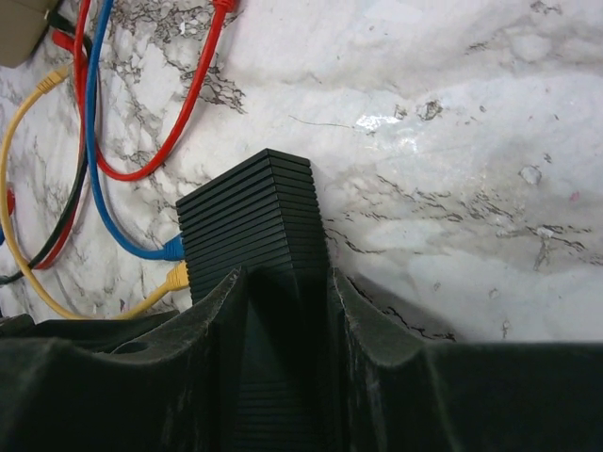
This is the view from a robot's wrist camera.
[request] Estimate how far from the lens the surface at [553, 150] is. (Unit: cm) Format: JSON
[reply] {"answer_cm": 11.3}
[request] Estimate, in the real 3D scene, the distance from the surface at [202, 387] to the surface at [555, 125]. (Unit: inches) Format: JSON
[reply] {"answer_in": 4.9}
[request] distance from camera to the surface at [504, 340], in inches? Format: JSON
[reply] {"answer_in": 4.7}
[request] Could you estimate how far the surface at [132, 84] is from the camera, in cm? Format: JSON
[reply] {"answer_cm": 27.8}
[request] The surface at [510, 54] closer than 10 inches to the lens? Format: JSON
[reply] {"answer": true}
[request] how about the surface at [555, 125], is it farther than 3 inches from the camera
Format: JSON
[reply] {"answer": true}
